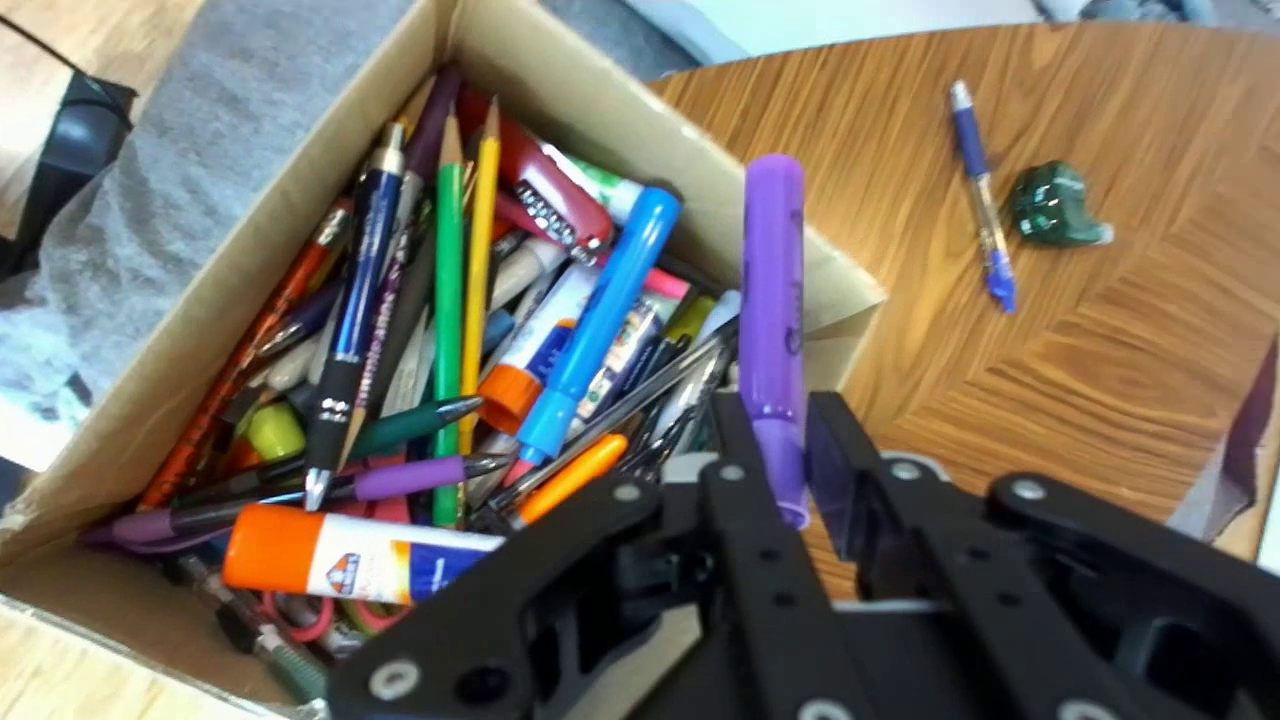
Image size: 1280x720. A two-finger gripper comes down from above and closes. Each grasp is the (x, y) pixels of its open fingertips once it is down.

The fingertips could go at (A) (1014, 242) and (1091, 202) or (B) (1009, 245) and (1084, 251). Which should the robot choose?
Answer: A

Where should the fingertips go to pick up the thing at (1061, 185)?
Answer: [[1046, 265], [1061, 153]]

